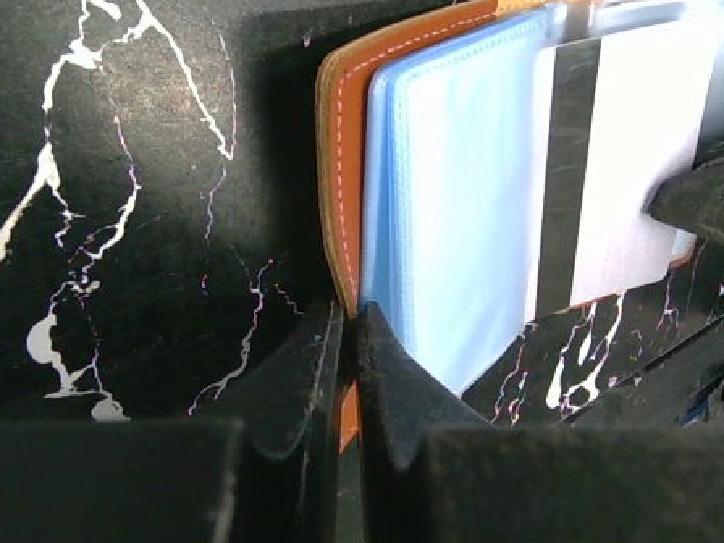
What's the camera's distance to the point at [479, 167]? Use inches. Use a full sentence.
From the viewpoint of this photo, the point at [479, 167] is 5.5 inches away.

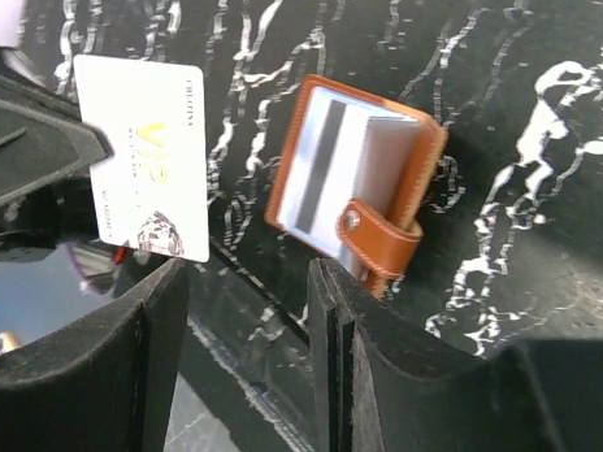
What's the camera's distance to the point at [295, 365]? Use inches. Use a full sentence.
From the viewpoint of this photo, the point at [295, 365] is 14.3 inches away.

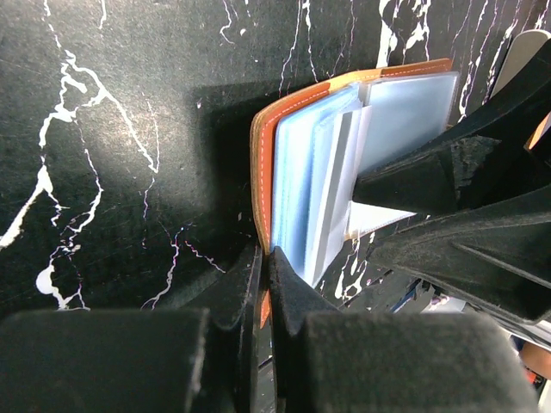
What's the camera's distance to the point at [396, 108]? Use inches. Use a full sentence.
From the viewpoint of this photo, the point at [396, 108] is 6.8 inches away.

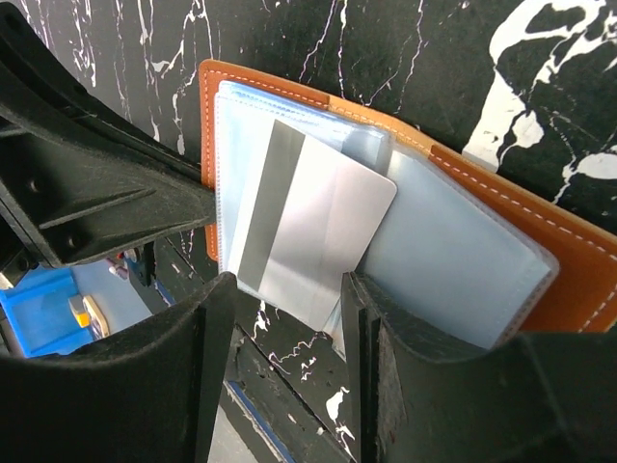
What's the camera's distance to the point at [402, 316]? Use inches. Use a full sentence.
From the viewpoint of this photo, the point at [402, 316] is 3.7 inches away.

